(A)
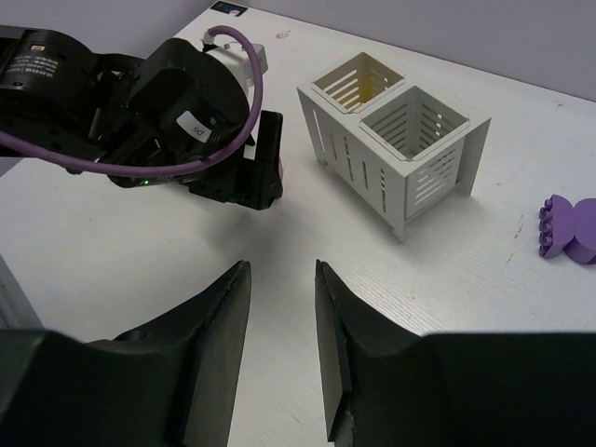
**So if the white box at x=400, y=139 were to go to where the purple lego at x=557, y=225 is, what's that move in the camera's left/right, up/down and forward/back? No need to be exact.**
Right 0.14 metres, down 0.11 metres, back 0.07 metres

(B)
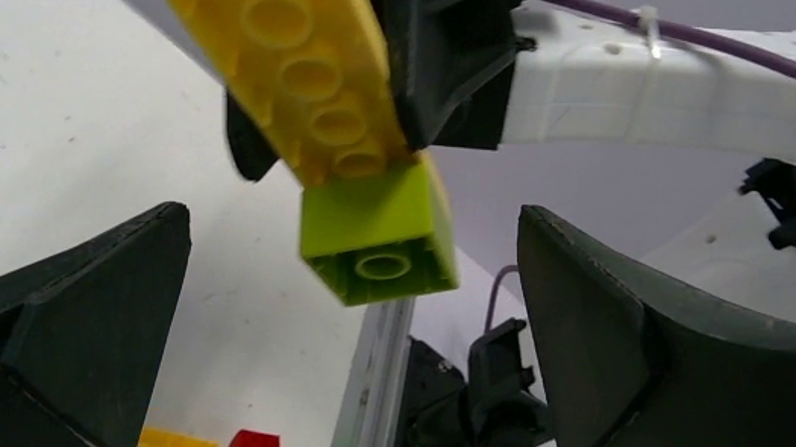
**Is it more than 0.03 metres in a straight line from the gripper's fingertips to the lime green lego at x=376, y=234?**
No

